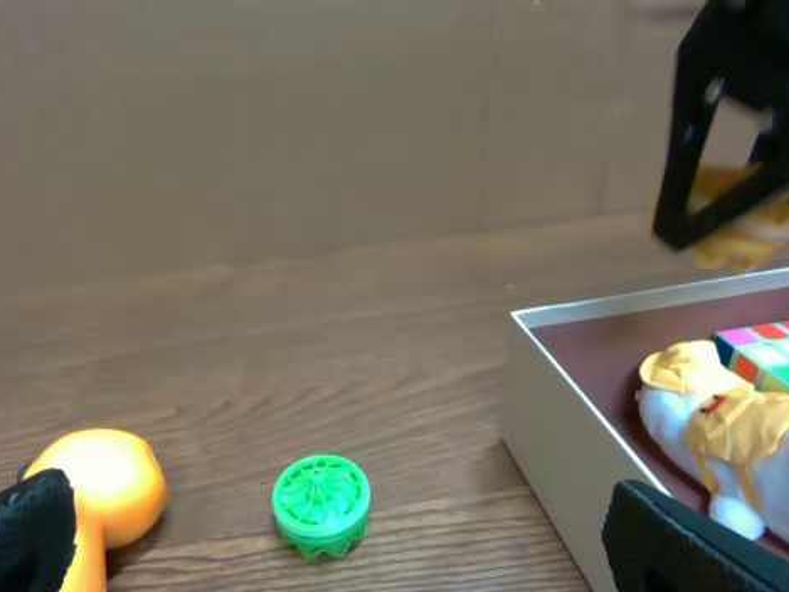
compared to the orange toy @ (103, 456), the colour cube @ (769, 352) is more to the right in this shot.
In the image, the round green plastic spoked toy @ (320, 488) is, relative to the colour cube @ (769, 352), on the left.
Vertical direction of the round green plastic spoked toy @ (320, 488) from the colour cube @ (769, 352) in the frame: down
